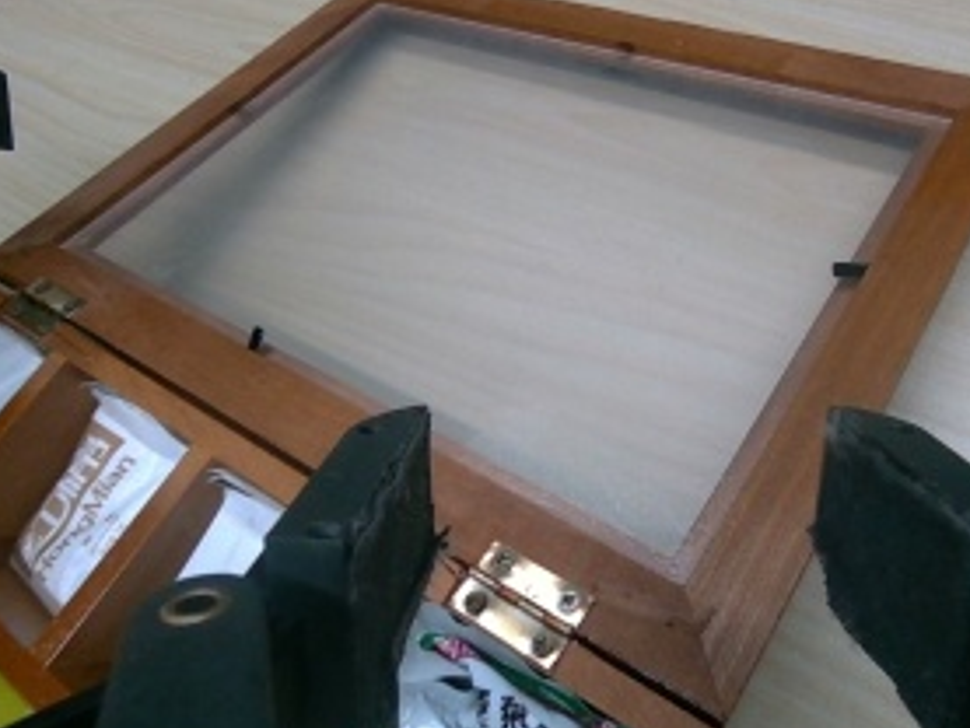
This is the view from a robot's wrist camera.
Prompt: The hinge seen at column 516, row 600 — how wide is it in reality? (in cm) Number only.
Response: 1.6

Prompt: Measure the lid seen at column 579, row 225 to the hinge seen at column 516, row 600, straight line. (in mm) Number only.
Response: 141

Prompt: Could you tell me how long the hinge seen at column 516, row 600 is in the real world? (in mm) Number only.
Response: 24

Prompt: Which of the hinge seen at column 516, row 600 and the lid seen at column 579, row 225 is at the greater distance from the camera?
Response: lid

